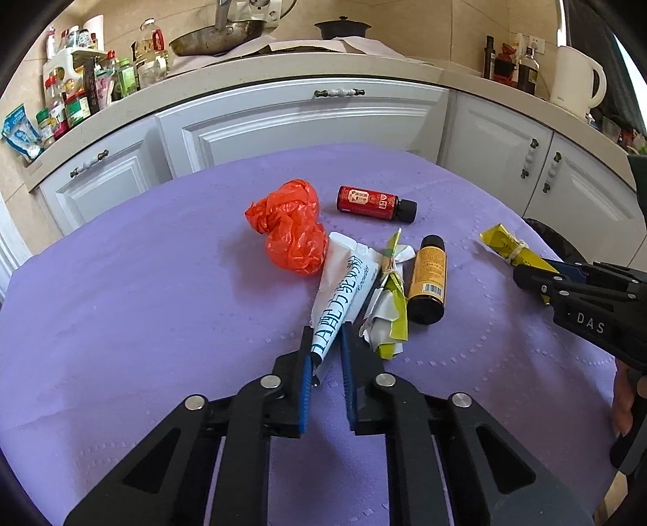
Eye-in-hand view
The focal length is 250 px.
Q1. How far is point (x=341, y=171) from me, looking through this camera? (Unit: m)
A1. Point (x=341, y=171) sits about 0.287m away.

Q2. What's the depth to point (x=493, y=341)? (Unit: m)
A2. It's 0.130m away.

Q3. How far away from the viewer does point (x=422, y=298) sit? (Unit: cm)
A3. The depth is 13.1cm.

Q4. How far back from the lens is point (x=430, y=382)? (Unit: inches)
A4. Close to 4.6in.

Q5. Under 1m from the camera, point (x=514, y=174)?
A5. yes

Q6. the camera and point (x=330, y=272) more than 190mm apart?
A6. no

